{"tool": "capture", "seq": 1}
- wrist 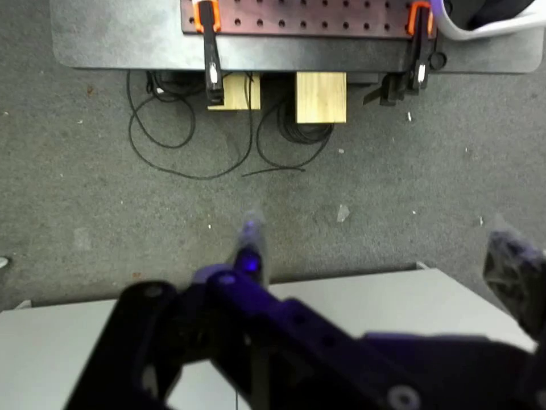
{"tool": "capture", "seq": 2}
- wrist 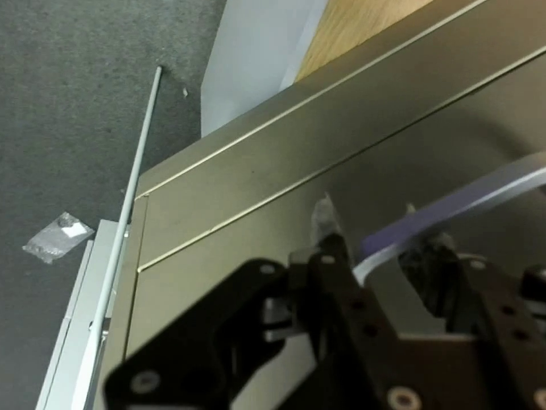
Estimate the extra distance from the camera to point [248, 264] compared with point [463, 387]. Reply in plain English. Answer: Seen from the camera, point [248, 264] lies further off than point [463, 387] by about 43mm.
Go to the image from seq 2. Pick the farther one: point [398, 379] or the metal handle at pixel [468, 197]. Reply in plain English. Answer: As for point [398, 379] and the metal handle at pixel [468, 197], the farther away is the metal handle at pixel [468, 197].
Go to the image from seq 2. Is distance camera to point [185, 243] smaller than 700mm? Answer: yes
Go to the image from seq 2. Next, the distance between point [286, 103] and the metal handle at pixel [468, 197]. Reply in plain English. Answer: The estimated distance from the metal handle at pixel [468, 197] to point [286, 103] is 231mm.
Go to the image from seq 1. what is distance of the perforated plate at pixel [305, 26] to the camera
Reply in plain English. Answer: Seen from the camera, the perforated plate at pixel [305, 26] lies at a depth of 441mm.
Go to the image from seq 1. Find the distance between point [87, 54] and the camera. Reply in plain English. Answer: The camera is separated from point [87, 54] by 430mm.
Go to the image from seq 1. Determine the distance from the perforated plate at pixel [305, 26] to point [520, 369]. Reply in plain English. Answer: The straight-line distance between the perforated plate at pixel [305, 26] and point [520, 369] is 425mm.
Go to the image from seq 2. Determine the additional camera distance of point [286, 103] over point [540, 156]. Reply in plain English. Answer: The depth gap between point [540, 156] and the farther point [286, 103] is 206mm.
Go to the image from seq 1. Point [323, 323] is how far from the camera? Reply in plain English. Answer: From the lens, point [323, 323] is about 91mm away.
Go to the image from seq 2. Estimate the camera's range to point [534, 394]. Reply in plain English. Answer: The camera sees point [534, 394] at a depth of 68mm.
